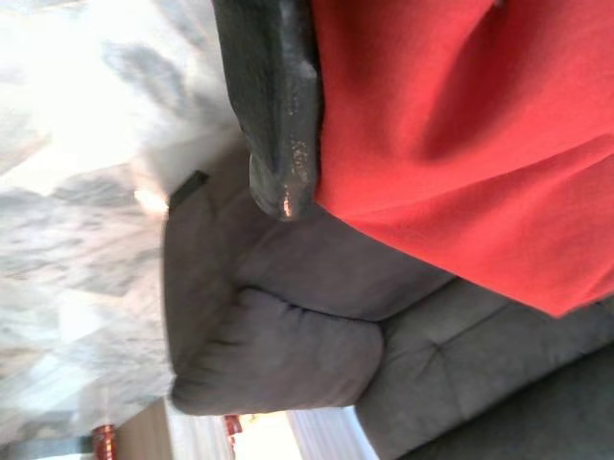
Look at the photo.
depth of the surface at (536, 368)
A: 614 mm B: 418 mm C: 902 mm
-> C
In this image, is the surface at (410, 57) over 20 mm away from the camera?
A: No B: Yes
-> B
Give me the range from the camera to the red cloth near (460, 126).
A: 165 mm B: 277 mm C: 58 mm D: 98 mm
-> C
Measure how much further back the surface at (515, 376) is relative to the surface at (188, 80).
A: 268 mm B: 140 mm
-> B
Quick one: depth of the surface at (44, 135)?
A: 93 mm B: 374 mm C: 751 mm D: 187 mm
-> C
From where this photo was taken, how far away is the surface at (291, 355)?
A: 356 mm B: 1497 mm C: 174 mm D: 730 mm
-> D
